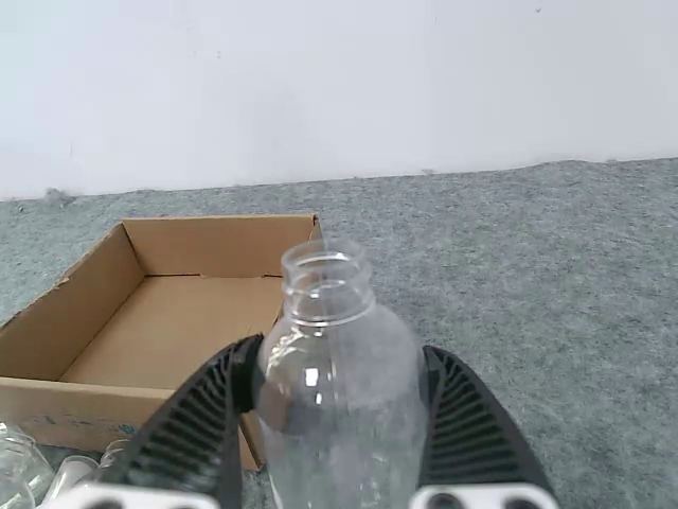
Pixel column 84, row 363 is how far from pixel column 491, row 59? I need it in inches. Close to 16.3 in.
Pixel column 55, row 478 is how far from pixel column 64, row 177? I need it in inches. Close to 16.9 in.
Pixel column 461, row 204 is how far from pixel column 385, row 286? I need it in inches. Close to 5.4 in.
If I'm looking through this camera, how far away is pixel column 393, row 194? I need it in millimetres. Approximately 476 mm.
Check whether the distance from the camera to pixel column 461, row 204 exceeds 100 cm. No.
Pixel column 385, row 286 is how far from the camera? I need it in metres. Approximately 0.358 m.
